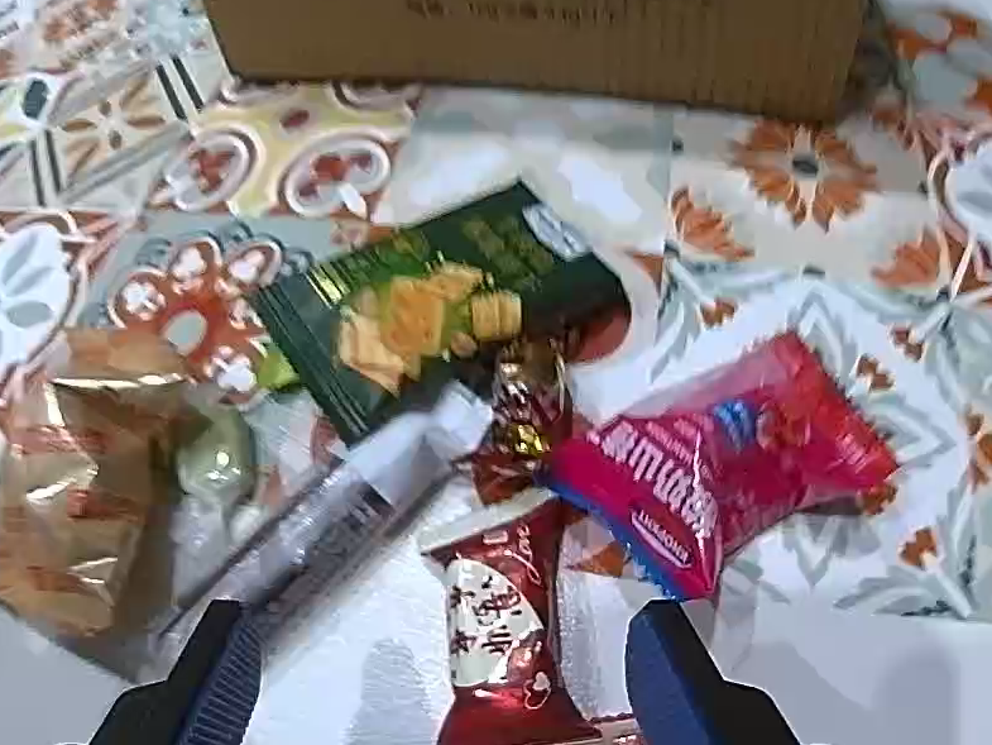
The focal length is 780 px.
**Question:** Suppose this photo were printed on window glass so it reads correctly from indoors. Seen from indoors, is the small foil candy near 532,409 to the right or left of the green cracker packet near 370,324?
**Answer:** right

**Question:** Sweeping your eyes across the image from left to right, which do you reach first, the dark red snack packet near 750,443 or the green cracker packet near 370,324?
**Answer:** the green cracker packet

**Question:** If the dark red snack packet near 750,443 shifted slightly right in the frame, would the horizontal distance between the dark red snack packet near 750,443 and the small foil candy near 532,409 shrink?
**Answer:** no

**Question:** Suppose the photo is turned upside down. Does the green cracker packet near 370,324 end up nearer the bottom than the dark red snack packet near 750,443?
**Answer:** yes

